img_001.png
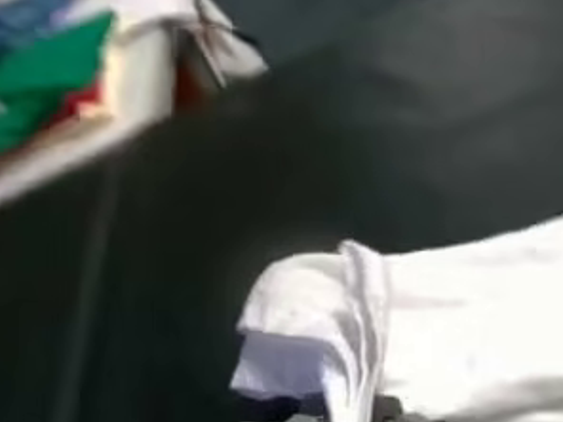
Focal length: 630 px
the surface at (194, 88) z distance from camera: 1.151 m
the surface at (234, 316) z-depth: 0.363 m
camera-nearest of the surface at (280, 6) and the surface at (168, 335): The surface at (168, 335)
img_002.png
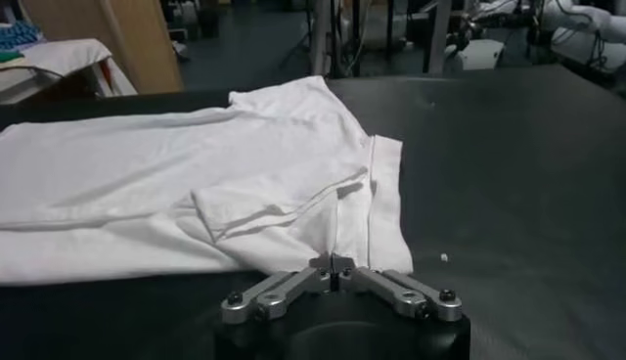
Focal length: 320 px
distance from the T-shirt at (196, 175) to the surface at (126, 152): 0.129 m
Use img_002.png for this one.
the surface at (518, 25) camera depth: 1.169 m
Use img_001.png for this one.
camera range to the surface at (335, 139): 0.443 m
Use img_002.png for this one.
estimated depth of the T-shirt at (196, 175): 0.367 m
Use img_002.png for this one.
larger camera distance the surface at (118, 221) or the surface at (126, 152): The surface at (126, 152)
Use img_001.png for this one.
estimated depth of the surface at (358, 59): 0.511 m
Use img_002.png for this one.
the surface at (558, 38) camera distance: 1.420 m
